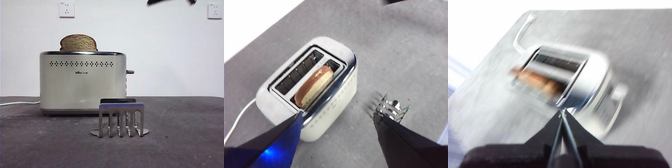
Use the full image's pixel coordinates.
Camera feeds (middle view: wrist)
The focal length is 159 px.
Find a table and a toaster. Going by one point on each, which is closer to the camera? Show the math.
Table: at (406, 52), depth ≈ 60.0 cm
Toaster: at (328, 115), depth ≈ 40.5 cm
Depths: 40.5 < 60.0
Closer: toaster
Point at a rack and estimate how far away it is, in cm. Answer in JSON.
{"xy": [392, 109], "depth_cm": 50.3}
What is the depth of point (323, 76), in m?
0.34
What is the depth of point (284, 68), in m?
0.40
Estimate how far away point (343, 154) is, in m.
0.46
